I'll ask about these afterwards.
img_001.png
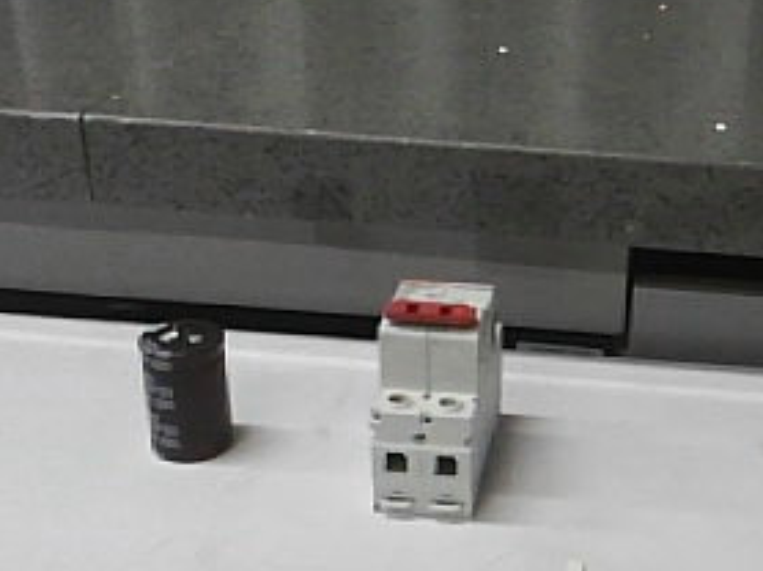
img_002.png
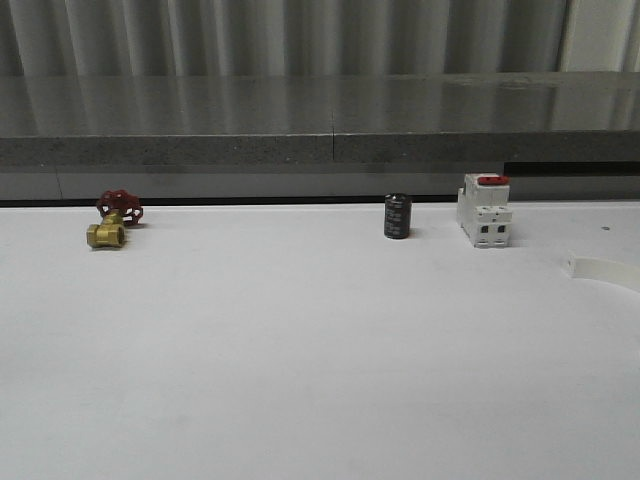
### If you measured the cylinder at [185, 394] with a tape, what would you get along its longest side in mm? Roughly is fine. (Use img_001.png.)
around 55 mm

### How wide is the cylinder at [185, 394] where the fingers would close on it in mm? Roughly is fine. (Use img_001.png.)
around 29 mm

